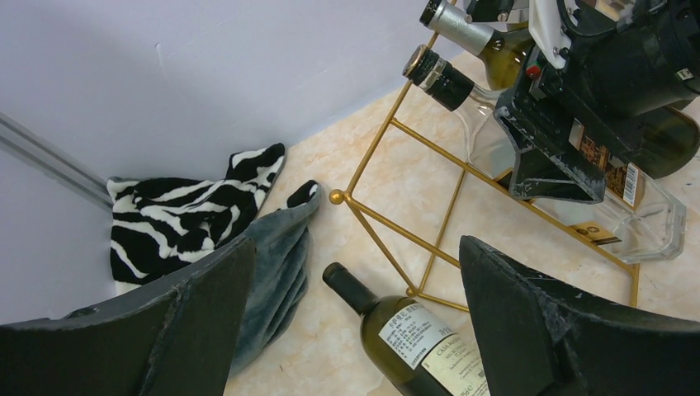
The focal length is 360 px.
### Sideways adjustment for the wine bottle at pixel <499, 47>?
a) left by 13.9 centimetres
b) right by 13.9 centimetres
b

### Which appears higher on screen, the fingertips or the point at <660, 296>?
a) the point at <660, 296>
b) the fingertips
b

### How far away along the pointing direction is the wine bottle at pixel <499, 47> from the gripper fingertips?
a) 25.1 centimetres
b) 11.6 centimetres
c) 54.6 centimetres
a

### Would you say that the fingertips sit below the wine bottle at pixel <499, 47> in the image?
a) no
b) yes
b

